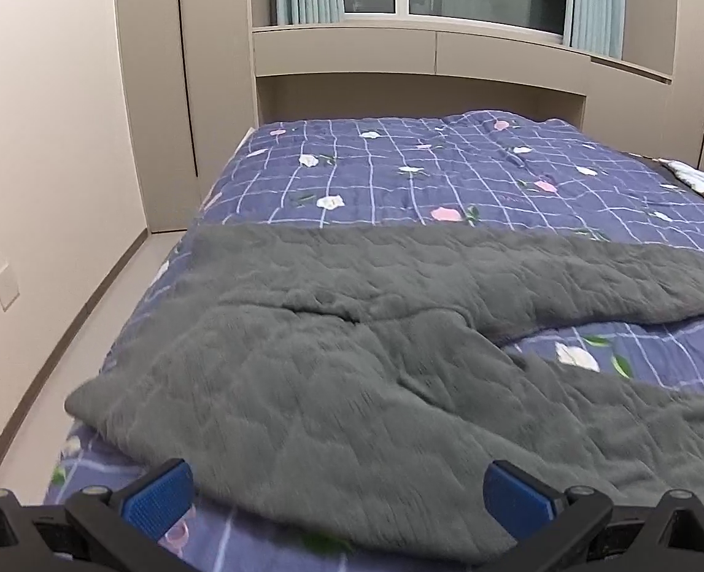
need distance the spot at (162, 401) to the spot at (397, 401)
Options: 0.147 m | 0.069 m
Answer: 0.147 m
need distance the spot at (399, 107) to the spot at (459, 293)
Options: 1.663 m | 0.932 m
Answer: 1.663 m
need distance the spot at (299, 228) to the spot at (51, 309)
Options: 1.030 m | 1.728 m
Answer: 1.030 m
